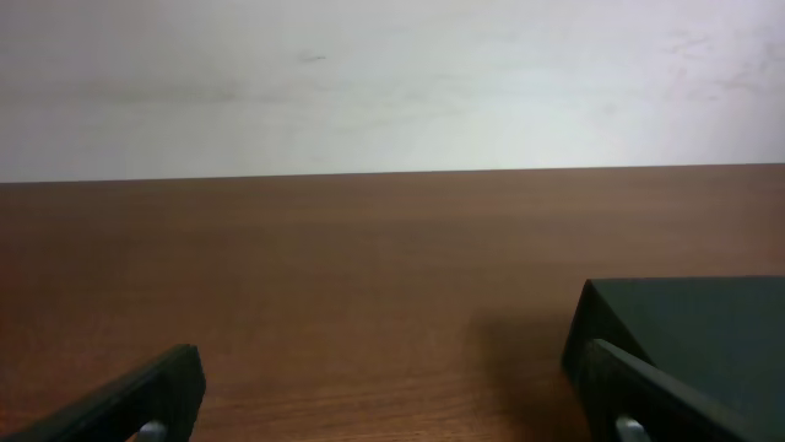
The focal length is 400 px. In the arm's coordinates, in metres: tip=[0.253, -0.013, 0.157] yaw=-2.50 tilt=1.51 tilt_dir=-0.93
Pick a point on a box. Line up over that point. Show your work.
Box: at (700, 332)
Spot straight below the gripper: below the picture
Gap right in the picture: about 0.179 m
Gap up in the picture: about 0.100 m
Picture right, in the arm's axes = (cos(yaw), sin(yaw)) = (cos(-2.50), sin(-2.50)) = (-0.801, -0.598)
Picture up, in the arm's axes = (-sin(yaw), cos(yaw)) = (0.598, -0.801)
Move = gap right * picture right + gap up * picture up = 0.179 * (-0.801, -0.598) + 0.100 * (0.598, -0.801) = (-0.084, -0.187) m
Goal = tip + move = (0.253, -0.013) + (-0.084, -0.187) = (0.169, -0.200) m
Length of the move = sqrt((-0.084)^2 + (-0.187)^2) = 0.205 m
Lined up before the move (within 0.02 m)? 0.205 >= 0.02, so no
